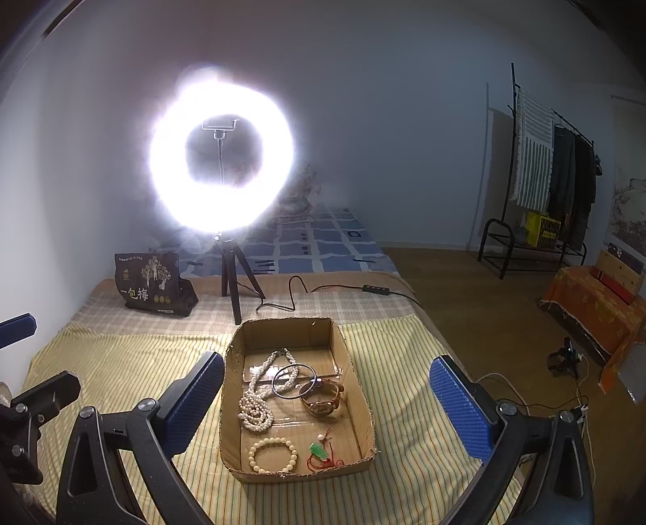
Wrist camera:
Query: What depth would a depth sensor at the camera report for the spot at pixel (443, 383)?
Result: 0.093 metres
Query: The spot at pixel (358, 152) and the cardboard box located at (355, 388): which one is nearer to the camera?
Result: The cardboard box located at (355, 388)
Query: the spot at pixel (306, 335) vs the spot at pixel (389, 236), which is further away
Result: The spot at pixel (389, 236)
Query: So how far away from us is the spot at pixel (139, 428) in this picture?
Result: 0.050 metres
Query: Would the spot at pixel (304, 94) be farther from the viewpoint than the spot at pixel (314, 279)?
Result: Yes
